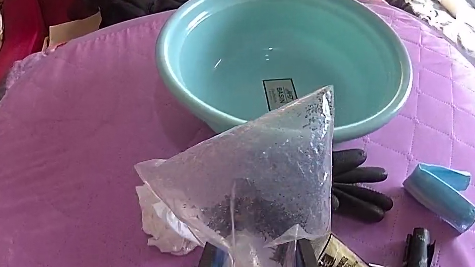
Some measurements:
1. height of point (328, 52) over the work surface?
Approximately 33 mm
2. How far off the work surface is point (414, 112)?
Approximately 22 mm
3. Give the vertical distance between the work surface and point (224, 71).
Approximately 17 mm
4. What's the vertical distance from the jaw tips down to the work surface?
Approximately 157 mm
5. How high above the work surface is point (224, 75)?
Approximately 15 mm
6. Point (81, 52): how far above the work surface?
Approximately 0 mm
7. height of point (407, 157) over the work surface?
Approximately 17 mm
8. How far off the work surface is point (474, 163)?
Approximately 29 mm
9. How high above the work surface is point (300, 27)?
Approximately 49 mm
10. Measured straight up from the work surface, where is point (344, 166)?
Approximately 41 mm
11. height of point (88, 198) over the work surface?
Approximately 0 mm
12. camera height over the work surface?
Approximately 287 mm
